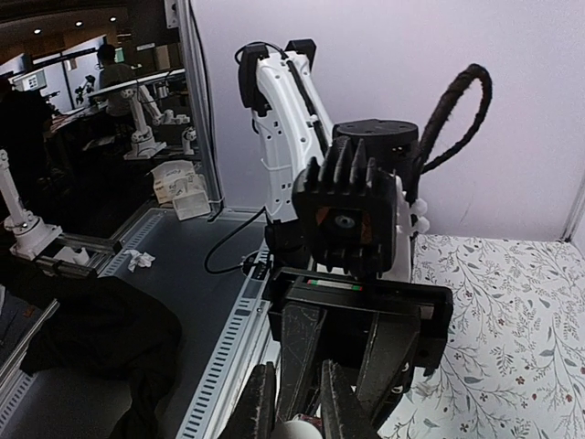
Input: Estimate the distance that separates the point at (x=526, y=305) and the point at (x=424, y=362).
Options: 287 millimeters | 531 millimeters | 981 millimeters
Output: 531 millimeters
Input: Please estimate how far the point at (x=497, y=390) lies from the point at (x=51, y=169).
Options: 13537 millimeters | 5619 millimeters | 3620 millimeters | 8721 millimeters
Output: 3620 millimeters
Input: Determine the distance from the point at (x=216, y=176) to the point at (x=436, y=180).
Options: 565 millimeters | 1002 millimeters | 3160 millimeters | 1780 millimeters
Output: 565 millimeters
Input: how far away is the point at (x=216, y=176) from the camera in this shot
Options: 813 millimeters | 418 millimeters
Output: 813 millimeters
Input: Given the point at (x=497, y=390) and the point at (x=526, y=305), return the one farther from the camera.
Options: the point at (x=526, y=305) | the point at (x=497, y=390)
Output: the point at (x=526, y=305)
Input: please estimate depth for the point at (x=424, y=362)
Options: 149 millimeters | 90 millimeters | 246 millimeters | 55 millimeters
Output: 149 millimeters
